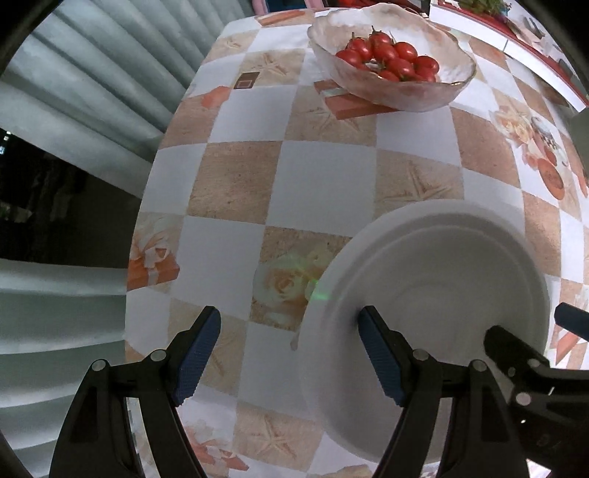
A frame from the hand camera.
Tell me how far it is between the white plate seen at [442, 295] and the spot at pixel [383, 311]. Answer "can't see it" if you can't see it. About 4.1 centimetres.
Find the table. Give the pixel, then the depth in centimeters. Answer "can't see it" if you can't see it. [323, 191], 13.7 centimetres
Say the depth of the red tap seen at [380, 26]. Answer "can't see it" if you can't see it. can't see it
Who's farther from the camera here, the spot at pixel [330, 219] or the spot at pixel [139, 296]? The spot at pixel [139, 296].
